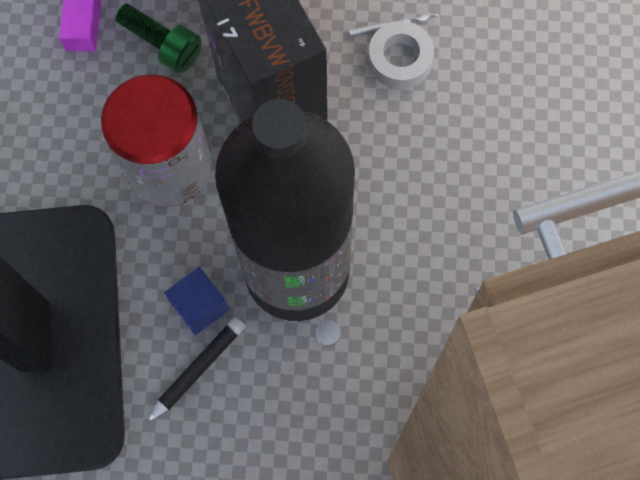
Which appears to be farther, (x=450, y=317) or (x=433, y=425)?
(x=450, y=317)

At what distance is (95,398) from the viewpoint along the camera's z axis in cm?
86.8

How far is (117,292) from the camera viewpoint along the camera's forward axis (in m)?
0.899

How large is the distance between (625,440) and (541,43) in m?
0.665

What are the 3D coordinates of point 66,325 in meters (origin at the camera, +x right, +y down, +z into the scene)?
(-0.206, 0.069, 0.885)

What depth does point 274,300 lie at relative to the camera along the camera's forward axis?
0.836m

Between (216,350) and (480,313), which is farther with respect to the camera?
(216,350)

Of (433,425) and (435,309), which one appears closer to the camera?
(433,425)

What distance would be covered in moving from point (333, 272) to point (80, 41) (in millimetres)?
332

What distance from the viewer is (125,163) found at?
836 mm

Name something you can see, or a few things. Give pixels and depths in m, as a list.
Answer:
- marker [198, 367]: 0.872 m
- cube [197, 301]: 0.864 m

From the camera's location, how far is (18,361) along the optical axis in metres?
0.834

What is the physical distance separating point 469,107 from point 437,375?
1.735 ft

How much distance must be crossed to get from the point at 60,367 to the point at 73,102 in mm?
236

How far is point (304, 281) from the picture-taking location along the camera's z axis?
2.539ft

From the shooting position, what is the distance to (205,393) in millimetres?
878

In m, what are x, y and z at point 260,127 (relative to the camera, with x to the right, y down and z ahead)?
(-0.033, -0.063, 0.609)

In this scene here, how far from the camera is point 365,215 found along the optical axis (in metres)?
0.920
